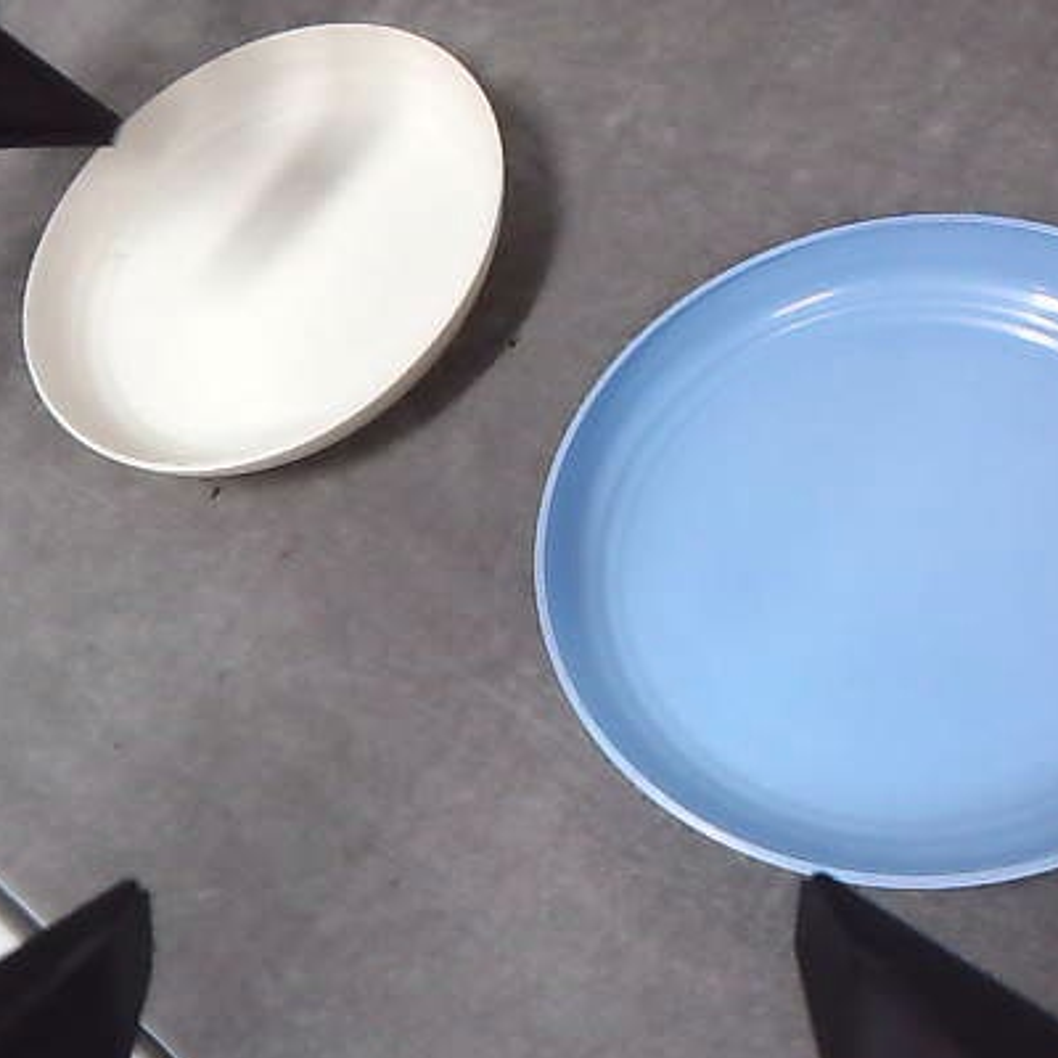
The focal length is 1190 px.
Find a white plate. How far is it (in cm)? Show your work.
Position in the image: (255, 271)
Edge pixels: (83, 439), (457, 65)
Apparent span = sqrt((457 - 83)^2 + (439 - 65)^2) = 529 px
Real span ≈ 19.7 cm
Distance = focal length * real span / apparent span = 1190 * 19.7 / 529 = 44.3 cm
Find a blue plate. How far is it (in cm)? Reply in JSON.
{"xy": [919, 540], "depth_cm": 34.2}
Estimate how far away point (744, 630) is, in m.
0.35
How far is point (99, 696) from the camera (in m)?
0.42
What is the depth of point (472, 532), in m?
0.40
